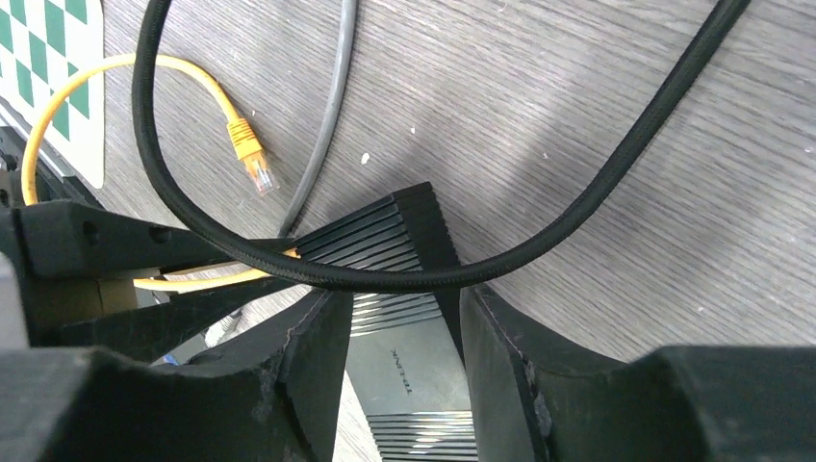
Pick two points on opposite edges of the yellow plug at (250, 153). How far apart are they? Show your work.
Actual span: about 4.4 cm
Edge pixels: (235, 120), (268, 192)
Span in the image = sqrt((268 - 235)^2 + (192 - 120)^2) = 79 px
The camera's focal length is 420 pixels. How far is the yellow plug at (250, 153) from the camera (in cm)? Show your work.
Depth = focal length * actual span / span in the image = 420 * 4.4 / 79 = 23.4 cm
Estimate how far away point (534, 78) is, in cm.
14.4
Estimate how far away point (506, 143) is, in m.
0.155
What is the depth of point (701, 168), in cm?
12.4
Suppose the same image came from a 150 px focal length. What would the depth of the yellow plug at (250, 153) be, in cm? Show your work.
Depth = focal length * actual span / span in the image = 150 * 4.4 / 79 = 8.4 cm
